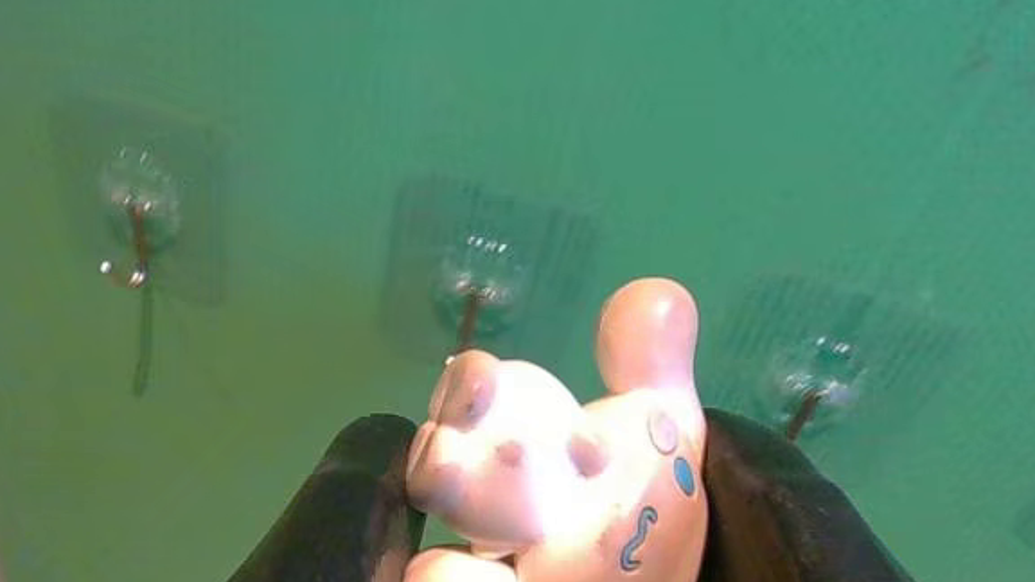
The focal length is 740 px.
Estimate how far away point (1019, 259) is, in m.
0.168
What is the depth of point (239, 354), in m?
0.239
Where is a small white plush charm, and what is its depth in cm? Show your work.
Position in the image: (575, 500)
Opposite edges: (408, 474), (699, 474)
Size in the image = 699 - 408 = 291 px
True size: about 3.4 cm
Depth = focal length * true size / size in the image = 740 * 3.4 / 291 = 8.6 cm
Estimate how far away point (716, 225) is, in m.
0.181
